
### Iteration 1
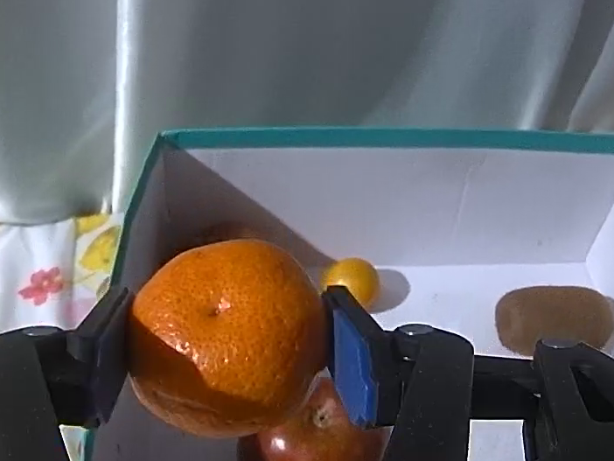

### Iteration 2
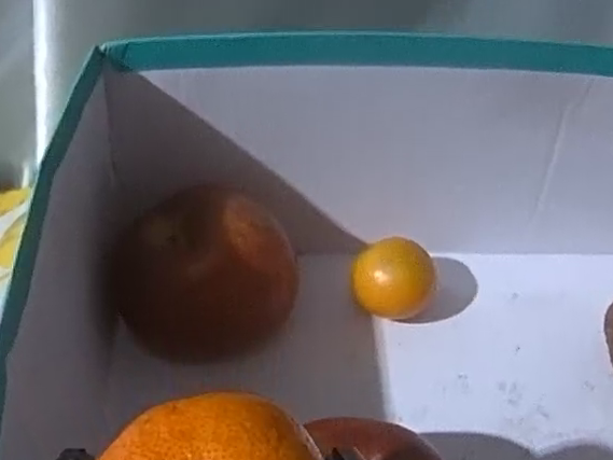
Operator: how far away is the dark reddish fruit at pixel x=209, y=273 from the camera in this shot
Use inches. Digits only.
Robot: 11.0
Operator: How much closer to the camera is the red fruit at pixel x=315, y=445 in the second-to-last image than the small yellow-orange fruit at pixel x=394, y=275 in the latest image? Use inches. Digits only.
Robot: 1.6
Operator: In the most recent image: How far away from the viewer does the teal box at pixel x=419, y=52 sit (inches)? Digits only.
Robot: 10.5
